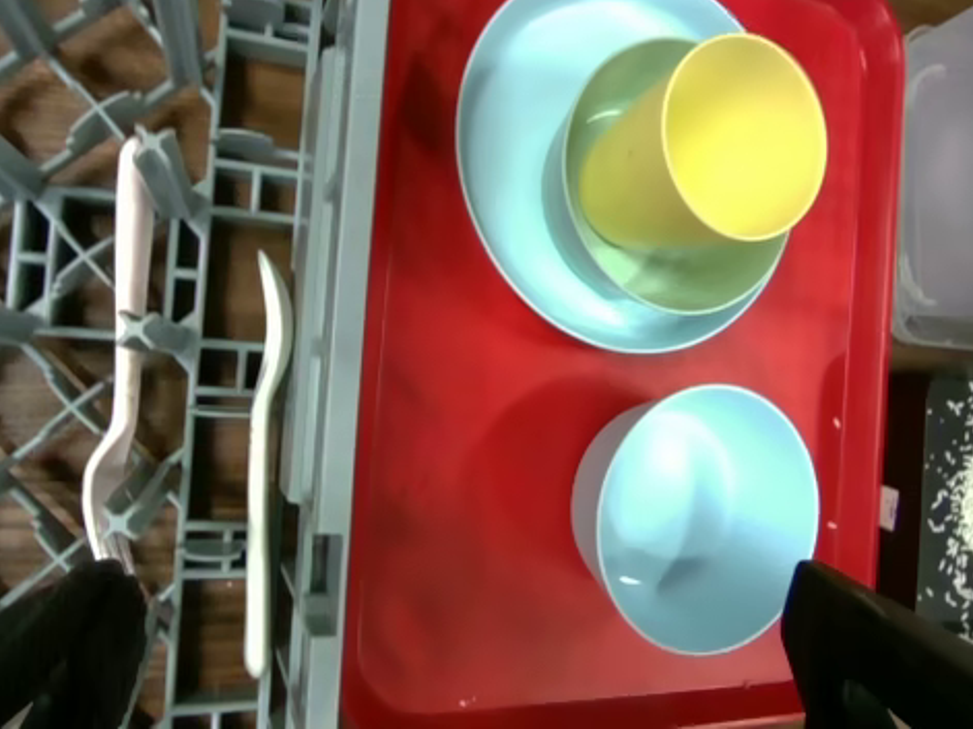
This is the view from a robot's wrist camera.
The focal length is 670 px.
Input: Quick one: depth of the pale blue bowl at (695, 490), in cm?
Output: 34.0 centimeters
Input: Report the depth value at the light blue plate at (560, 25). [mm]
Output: 314 millimeters
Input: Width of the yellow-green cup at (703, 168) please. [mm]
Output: 89 millimeters
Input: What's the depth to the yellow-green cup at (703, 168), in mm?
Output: 283 millimeters
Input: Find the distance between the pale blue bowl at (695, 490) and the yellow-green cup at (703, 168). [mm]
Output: 159 millimeters
